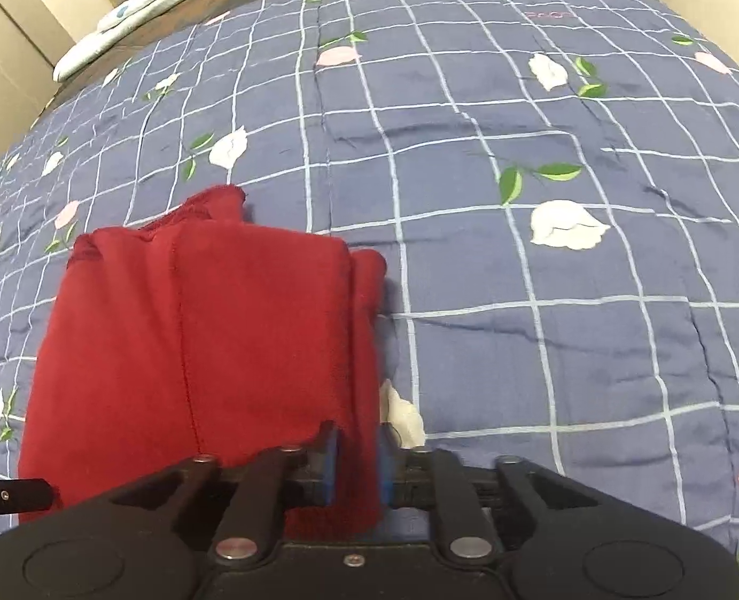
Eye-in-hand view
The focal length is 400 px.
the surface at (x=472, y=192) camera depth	0.253 m
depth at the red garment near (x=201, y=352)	0.192 m
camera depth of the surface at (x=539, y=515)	0.060 m
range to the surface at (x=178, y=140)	0.376 m
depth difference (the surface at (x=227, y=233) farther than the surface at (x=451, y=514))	0.153 m
